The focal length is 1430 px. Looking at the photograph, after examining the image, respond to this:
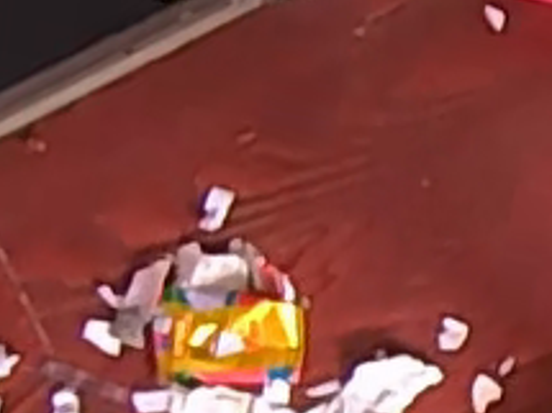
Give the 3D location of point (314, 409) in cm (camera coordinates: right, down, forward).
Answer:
(3.5, 18.6, 131.2)

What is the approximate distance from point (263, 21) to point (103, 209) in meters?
0.236

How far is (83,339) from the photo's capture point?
4.386 feet

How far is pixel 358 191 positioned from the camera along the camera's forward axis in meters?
1.364

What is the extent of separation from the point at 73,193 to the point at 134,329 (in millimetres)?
142

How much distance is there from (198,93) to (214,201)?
106 mm

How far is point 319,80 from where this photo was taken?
4.522ft

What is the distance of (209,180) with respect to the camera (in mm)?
1363

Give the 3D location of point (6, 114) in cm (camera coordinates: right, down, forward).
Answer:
(-25.7, -8.8, 138.8)

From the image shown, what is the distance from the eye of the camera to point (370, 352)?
1.331 m

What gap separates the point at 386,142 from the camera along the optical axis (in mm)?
1372

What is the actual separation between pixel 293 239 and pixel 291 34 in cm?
20.0

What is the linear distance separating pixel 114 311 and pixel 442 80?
38.2 centimetres

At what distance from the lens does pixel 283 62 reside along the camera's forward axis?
137.9 centimetres

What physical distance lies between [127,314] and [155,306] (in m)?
0.027

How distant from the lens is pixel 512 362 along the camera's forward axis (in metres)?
1.325

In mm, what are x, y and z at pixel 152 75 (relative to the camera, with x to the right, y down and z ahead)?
(-118, -126, 1385)

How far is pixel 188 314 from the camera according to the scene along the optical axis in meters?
1.333
